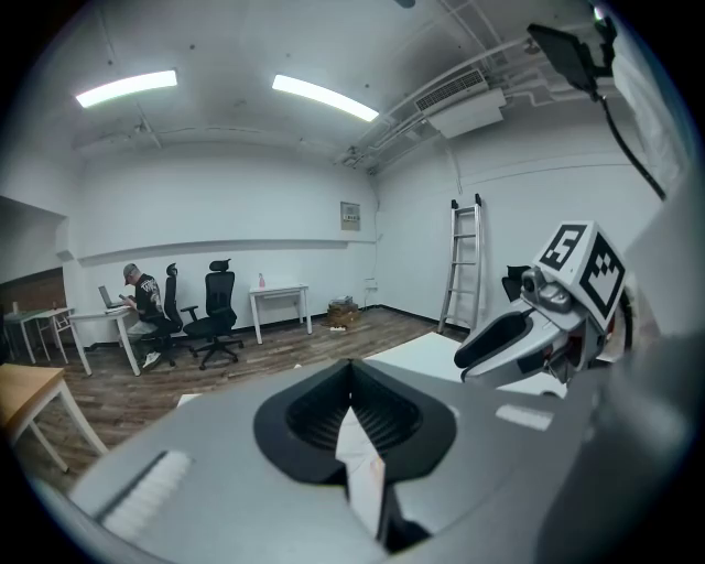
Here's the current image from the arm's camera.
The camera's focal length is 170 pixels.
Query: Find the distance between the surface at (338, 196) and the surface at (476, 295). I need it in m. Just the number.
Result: 2.38
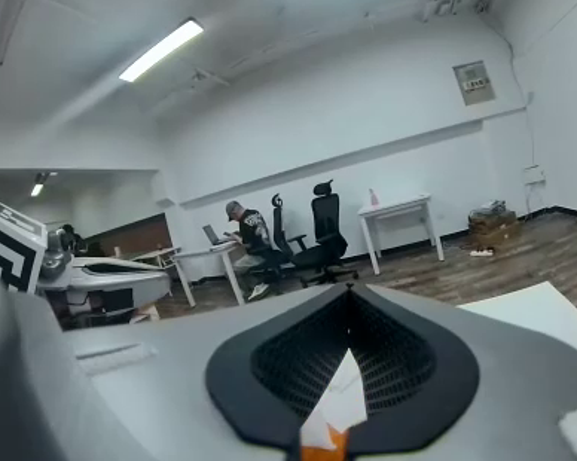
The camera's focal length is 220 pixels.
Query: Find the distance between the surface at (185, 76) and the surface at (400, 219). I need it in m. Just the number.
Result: 3.24
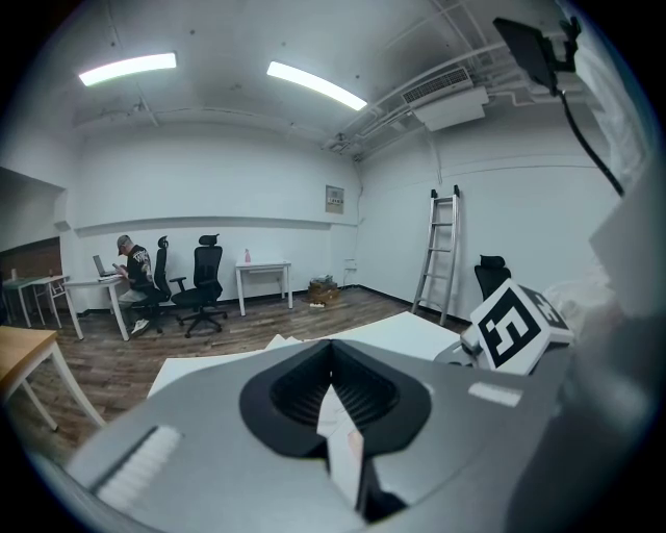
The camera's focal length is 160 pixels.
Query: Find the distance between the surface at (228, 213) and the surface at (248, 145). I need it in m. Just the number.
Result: 1.06
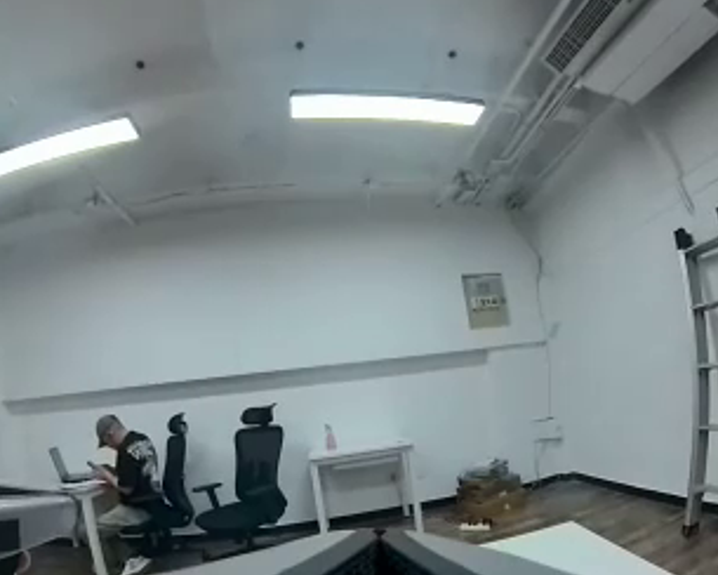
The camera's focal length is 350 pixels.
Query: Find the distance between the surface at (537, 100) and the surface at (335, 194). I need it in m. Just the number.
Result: 1.70
